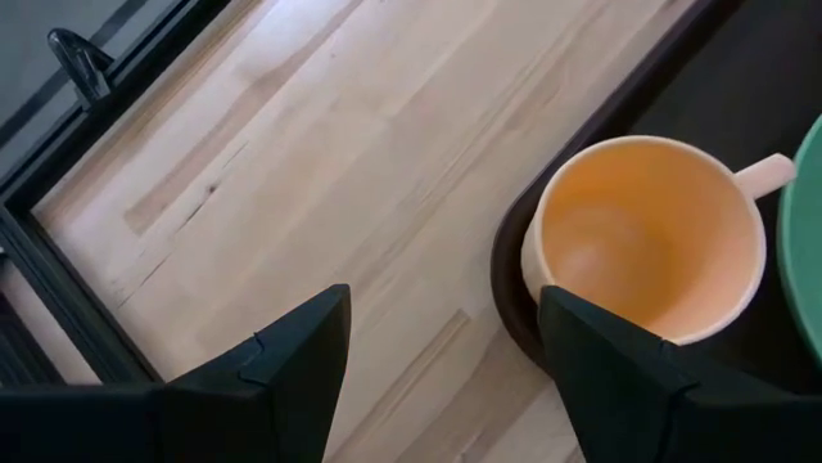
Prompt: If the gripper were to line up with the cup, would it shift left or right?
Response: right

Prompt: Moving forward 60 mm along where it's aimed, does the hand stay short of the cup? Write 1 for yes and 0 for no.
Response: 1

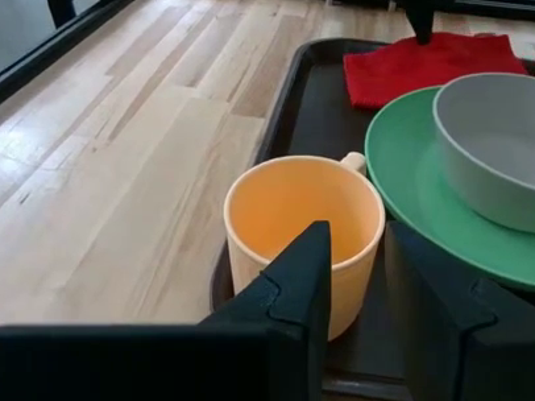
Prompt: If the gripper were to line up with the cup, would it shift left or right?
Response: left

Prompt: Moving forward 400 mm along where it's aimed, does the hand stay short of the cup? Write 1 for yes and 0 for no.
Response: 0

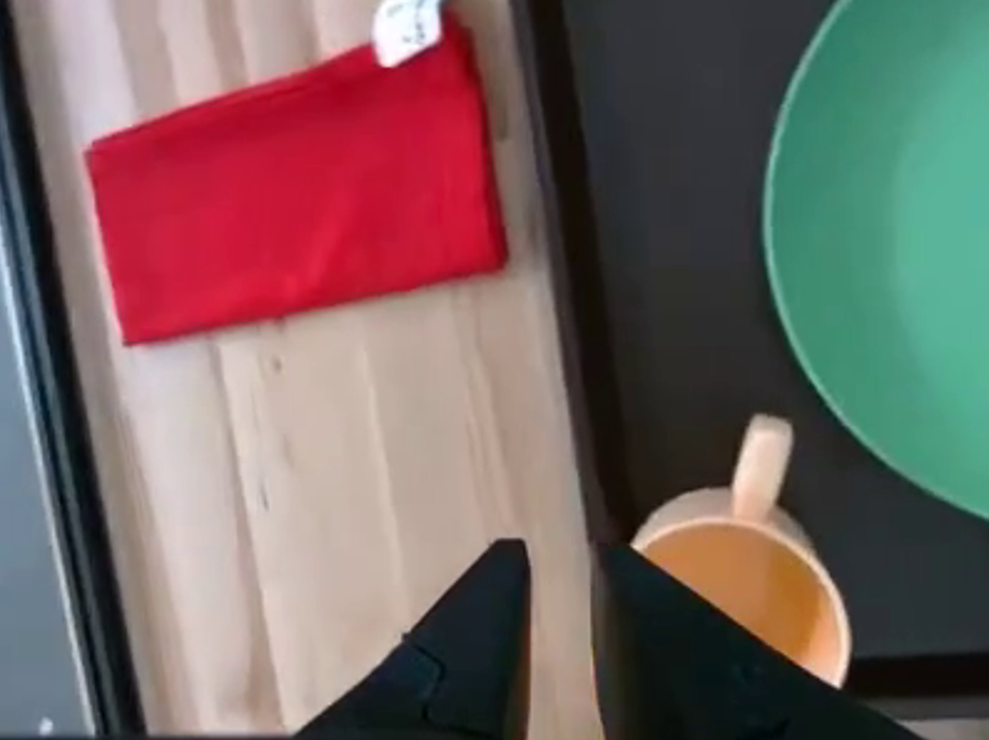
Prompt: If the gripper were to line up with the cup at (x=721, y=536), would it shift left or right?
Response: right

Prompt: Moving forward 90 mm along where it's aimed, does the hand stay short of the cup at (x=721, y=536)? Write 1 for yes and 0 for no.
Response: 1

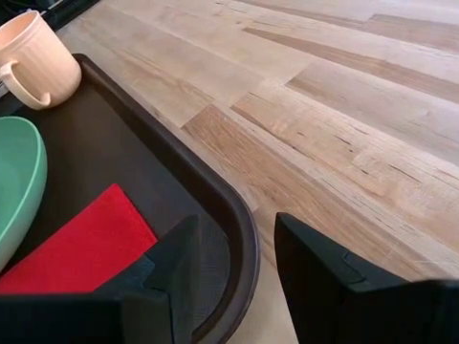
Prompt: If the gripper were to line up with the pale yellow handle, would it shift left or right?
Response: left

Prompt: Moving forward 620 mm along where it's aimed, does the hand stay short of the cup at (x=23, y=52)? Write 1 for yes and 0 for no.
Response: 0

